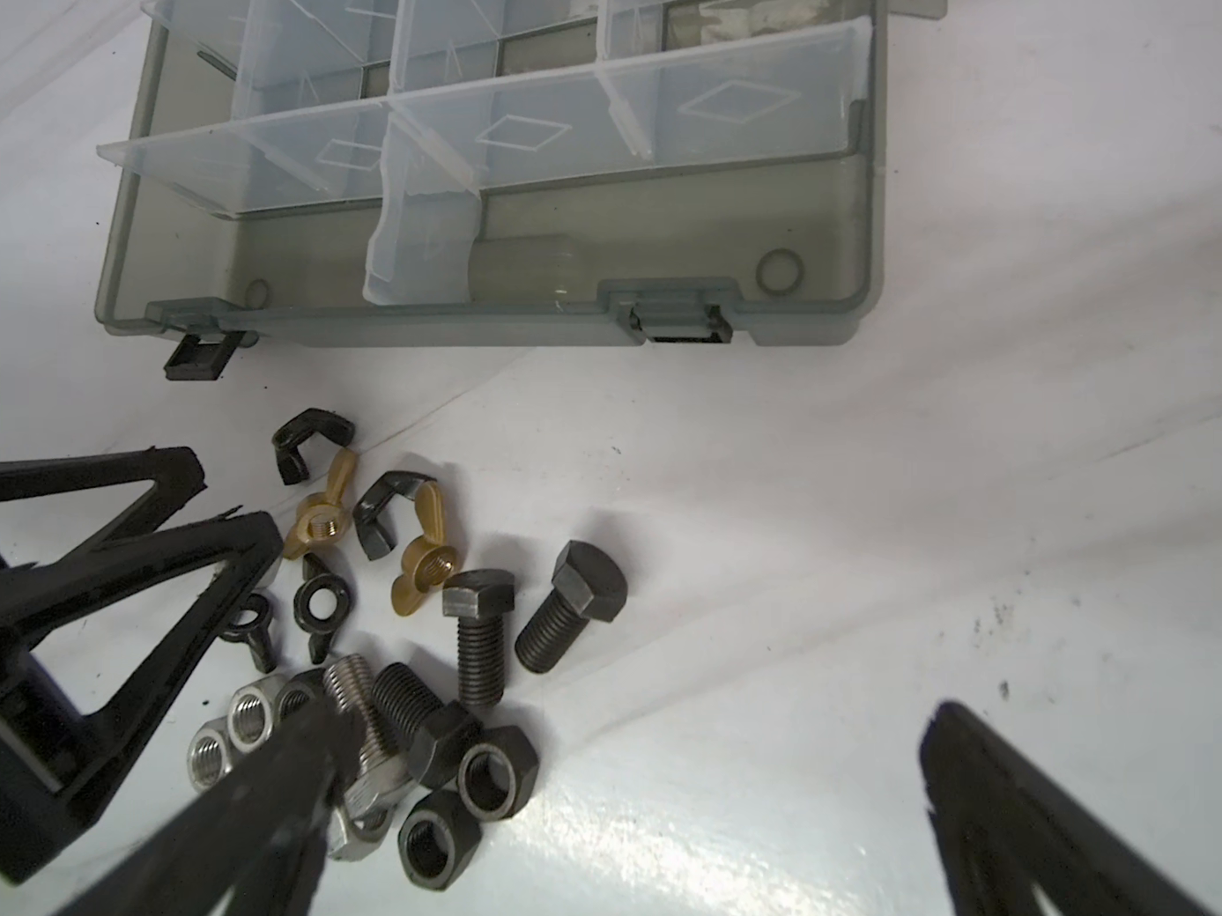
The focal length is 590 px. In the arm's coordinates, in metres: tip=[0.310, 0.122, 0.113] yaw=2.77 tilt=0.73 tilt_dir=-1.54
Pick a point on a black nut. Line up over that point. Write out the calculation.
Black nut: at (440, 831)
Going straight down, the gripper lands at: (728, 630)
Gap right in the image ≈ -0.098 m
Gap up in the image ≈ -0.064 m
Image right, in the arm's axes = (cos(yaw), sin(yaw)) = (cos(2.77), sin(2.77)) = (-0.932, 0.363)
Image up, in the arm's axes = (-sin(yaw), cos(yaw)) = (-0.363, -0.932)
Move = gap right × image right + gap up × image up = -0.098 × (-0.932, 0.363) + (-0.064) × (-0.363, -0.932) = (0.115, 0.024) m
Goal = tip + move = (0.310, 0.122) + (0.115, 0.024) = (0.425, 0.146) m
Distance to move = √(0.115² + 0.024²) = 0.117 m
Already lined up (within 0.02 m)? 0.117 ≥ 0.02, so no
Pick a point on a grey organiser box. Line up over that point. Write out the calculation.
Grey organiser box: at (493, 120)
Going straight down, the gripper lands at: (728, 630)
Gap right in the image ≈ -0.063 m
Gap up in the image ≈ 0.154 m
Image right, in the arm's axes = (cos(yaw), sin(yaw)) = (cos(2.77), sin(2.77)) = (-0.932, 0.363)
Image up, in the arm's axes = (-sin(yaw), cos(yaw)) = (-0.363, -0.932)
Move = gap right × image right + gap up × image up = -0.063 × (-0.932, 0.363) + 0.154 × (-0.363, -0.932) = (0.003, -0.166) m
Goal = tip + move = (0.310, 0.122) + (0.003, -0.166) = (0.313, -0.044) m
Distance to move = √(0.003² + (-0.166)²) = 0.166 m
Already lined up (within 0.02 m)? 0.166 ≥ 0.02, so no
